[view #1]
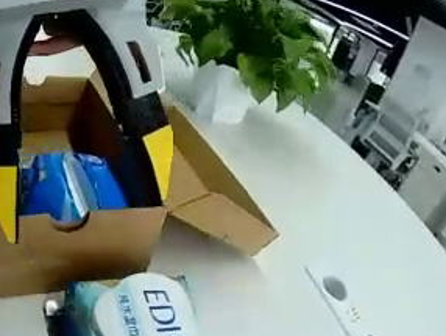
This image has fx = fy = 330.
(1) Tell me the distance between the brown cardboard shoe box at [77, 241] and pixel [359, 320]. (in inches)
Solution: 14.0
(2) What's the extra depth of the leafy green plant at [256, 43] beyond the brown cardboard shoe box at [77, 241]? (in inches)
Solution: 15.2
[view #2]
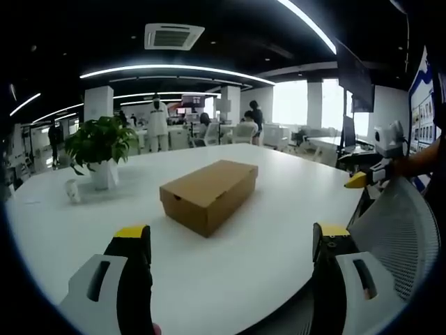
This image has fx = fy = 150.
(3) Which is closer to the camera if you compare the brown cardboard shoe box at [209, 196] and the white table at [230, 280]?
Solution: white table
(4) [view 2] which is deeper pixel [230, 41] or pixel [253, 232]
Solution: pixel [230, 41]
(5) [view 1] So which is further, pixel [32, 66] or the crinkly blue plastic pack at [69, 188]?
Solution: pixel [32, 66]
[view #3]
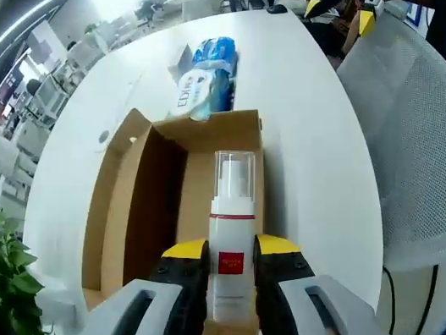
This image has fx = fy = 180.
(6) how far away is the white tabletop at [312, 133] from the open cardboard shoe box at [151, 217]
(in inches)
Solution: 11.2
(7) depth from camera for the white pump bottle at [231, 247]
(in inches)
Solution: 3.8
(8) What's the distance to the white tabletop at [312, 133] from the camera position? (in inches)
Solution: 10.9
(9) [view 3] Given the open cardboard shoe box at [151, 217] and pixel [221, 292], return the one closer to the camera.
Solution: pixel [221, 292]
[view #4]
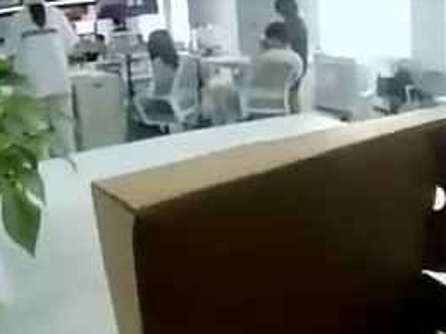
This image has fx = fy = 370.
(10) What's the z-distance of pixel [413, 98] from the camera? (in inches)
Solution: 163.9
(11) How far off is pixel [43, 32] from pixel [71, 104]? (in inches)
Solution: 25.0
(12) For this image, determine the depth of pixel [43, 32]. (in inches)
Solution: 88.3
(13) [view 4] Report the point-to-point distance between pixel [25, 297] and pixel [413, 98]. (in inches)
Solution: 188.1
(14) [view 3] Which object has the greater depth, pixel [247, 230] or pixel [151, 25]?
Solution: pixel [151, 25]
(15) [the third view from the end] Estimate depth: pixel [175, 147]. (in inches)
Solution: 127.1
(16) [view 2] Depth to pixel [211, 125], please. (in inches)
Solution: 129.4
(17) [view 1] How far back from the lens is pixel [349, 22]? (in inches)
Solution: 228.1
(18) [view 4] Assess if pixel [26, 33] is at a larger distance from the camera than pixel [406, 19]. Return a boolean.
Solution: false
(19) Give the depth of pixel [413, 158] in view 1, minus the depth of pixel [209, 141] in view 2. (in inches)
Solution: -20.7
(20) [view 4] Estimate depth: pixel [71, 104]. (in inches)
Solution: 104.3
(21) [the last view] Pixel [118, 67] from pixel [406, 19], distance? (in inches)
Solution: 157.7
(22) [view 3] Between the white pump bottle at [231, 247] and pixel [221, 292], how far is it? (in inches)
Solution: 1.3
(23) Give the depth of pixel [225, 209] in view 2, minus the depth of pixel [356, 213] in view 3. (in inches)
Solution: 5.8
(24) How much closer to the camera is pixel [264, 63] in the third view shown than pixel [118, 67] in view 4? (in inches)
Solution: 122.0
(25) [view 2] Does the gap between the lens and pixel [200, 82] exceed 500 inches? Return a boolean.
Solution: false
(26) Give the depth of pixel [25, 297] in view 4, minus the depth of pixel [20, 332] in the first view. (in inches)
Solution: 7.5
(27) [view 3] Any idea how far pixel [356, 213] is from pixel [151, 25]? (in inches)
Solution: 194.5
